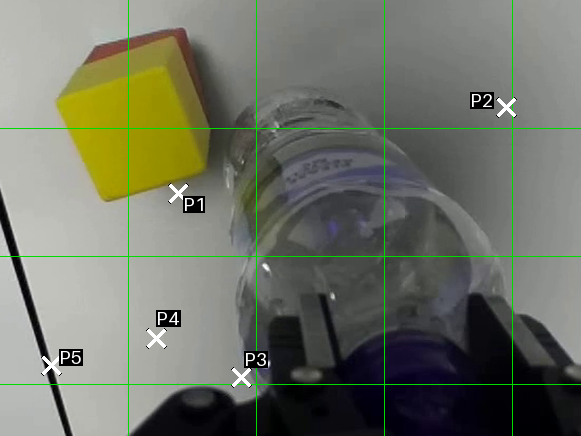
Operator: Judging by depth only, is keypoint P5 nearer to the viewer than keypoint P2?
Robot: nope
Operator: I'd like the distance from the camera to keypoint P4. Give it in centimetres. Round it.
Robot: 54 cm
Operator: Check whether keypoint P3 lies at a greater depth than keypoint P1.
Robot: yep
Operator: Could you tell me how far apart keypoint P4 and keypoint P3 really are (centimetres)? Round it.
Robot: 7 cm
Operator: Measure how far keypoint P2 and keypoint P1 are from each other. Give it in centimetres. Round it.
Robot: 22 cm
